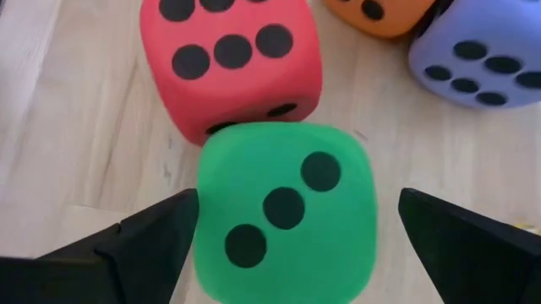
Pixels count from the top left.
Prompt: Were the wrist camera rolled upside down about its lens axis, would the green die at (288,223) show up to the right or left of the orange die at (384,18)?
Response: right

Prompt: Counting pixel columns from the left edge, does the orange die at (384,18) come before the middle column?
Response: no

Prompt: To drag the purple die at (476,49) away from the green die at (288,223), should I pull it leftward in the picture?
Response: no

